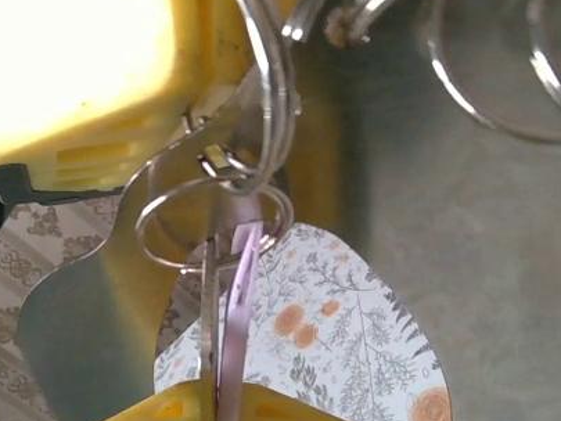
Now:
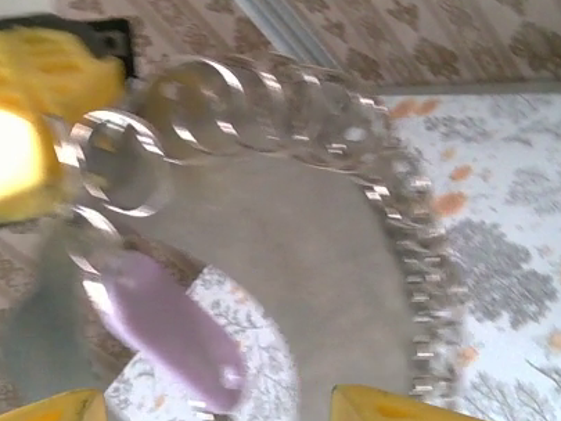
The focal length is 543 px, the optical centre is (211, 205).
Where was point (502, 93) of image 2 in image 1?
out of view
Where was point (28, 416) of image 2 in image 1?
on the gripper
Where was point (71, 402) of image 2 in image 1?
on the gripper
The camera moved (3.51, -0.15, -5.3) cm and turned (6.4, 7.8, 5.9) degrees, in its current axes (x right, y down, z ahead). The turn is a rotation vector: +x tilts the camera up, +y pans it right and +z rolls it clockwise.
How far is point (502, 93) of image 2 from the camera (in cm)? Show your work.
In image 1: out of view, so can't triangulate
Estimated depth ~ 57.5 cm
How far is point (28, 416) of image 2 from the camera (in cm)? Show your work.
In image 1: it moves with the camera, so can't triangulate
Estimated depth ~ 8.0 cm
